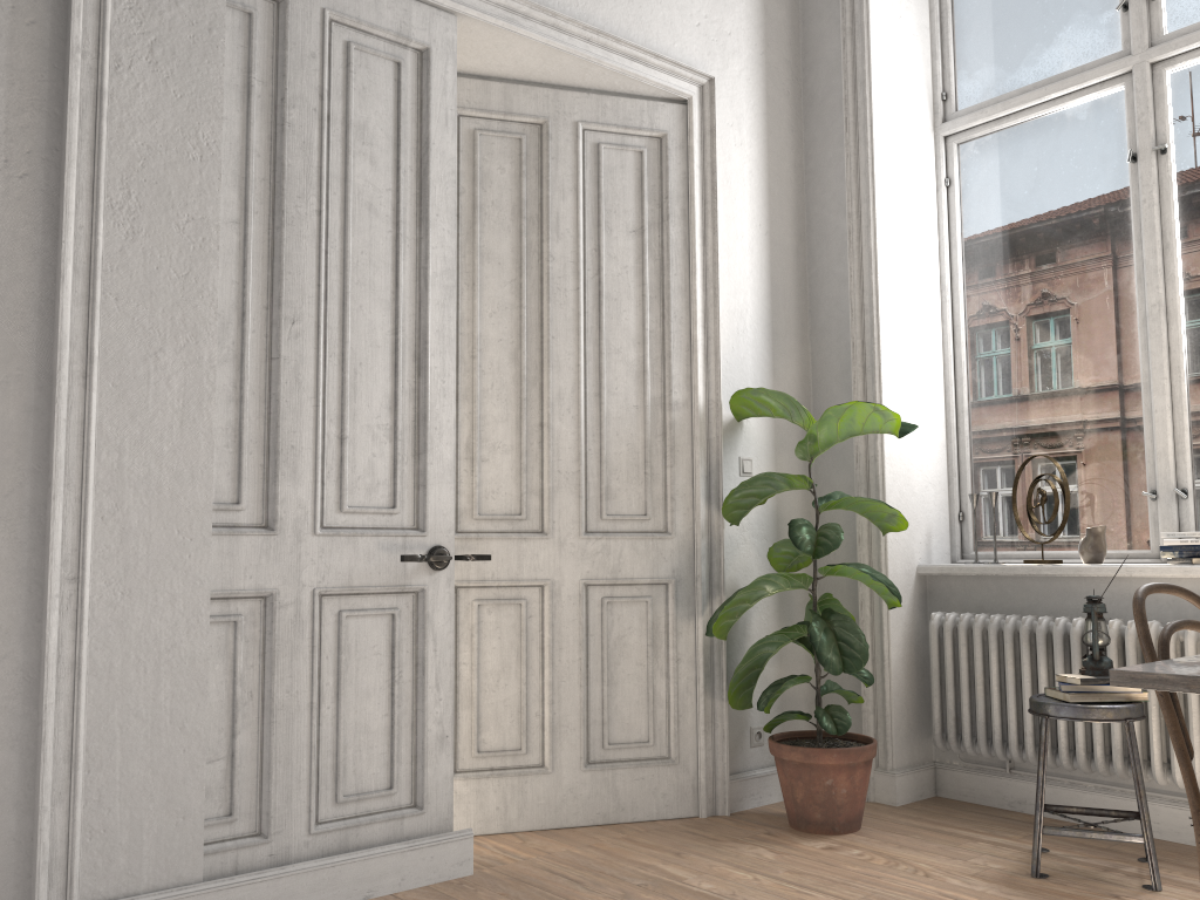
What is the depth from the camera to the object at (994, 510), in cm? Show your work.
Edge pixels: (988, 492), (998, 562)
True span parallel to the image plane ≈ 28.7 cm
Span in the image = √((998 - 988)² + (562 - 492)²) = 71 px
Focal length ≈ 1040 px
Distance from the camera = focal length × true span / span in the image = 1040 × 28.7 / 71 = 420.4 cm
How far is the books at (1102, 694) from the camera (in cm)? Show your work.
Edge pixels: (1044, 694), (1148, 694)
True span parallel to the image plane ≈ 33.1 cm
Span in the image = 1148 - 1044 = 104 px
Distance from the camera = focal length × true span / span in the image = 1040 × 33.1 / 104 = 331.0 cm
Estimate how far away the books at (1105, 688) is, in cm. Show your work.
Edge pixels: (1057, 685), (1143, 691)
True span parallel to the image plane ≈ 27.5 cm
Span in the image = √((1143 - 1057)² + (691 - 685)²) = 86 px
Distance from the camera = focal length × true span / span in the image = 1040 × 27.5 / 86 = 332.6 cm
